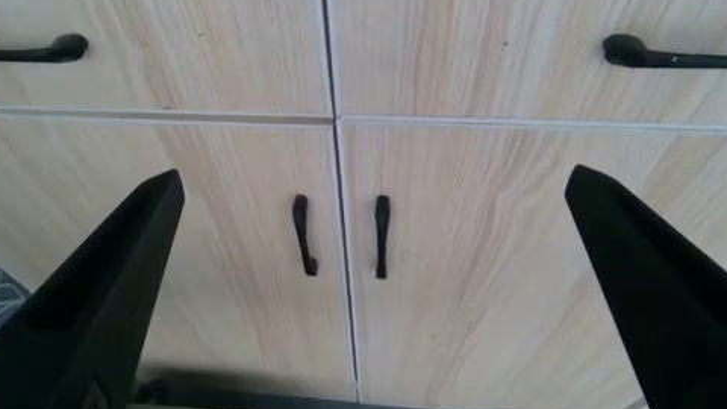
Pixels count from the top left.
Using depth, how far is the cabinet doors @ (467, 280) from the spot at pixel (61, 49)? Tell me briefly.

Looks like 44 cm.

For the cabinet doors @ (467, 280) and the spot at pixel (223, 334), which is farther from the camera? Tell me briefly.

Looks like the spot at pixel (223, 334).

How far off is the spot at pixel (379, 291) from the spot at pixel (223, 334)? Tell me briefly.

Roughly 29 cm.

